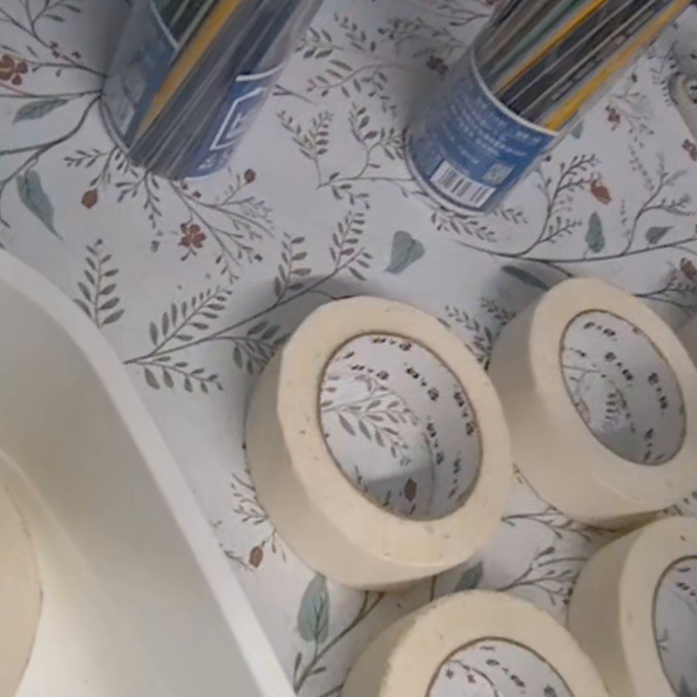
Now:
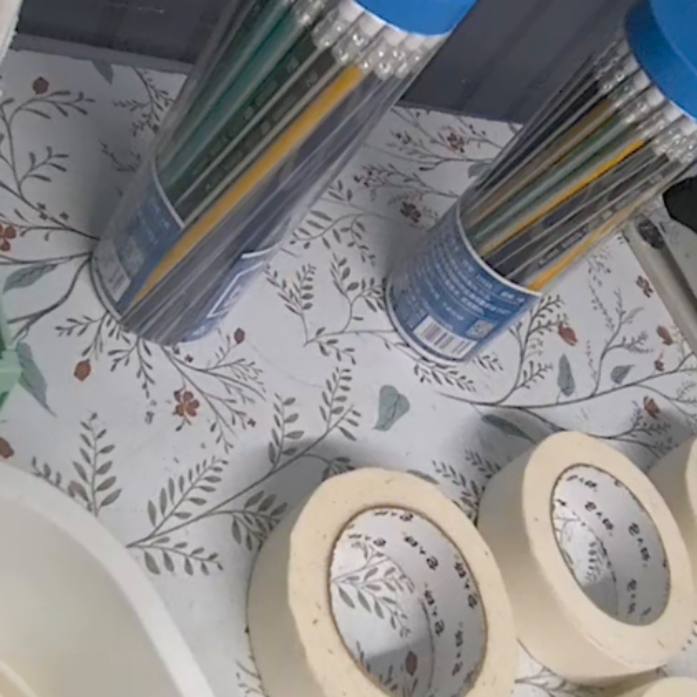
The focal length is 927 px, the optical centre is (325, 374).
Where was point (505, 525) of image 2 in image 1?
[513, 367]
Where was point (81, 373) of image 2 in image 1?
[88, 201]
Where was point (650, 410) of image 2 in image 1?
[687, 271]
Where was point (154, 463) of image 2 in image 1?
[158, 289]
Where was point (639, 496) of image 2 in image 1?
[659, 346]
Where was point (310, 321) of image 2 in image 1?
[323, 165]
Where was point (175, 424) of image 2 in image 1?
[180, 253]
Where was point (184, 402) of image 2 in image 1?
[191, 234]
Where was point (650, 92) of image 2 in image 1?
out of view
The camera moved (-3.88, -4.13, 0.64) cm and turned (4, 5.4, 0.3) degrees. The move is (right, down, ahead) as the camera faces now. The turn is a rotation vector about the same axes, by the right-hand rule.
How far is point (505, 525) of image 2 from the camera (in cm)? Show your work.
In image 1: (513, 367)
Lens distortion: small, but non-square pixels can throw off triangulation
Estimated depth ≈ 45.0 cm
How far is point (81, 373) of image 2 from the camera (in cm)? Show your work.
In image 1: (88, 201)
Lens distortion: small, but non-square pixels can throw off triangulation
Estimated depth ≈ 39.3 cm
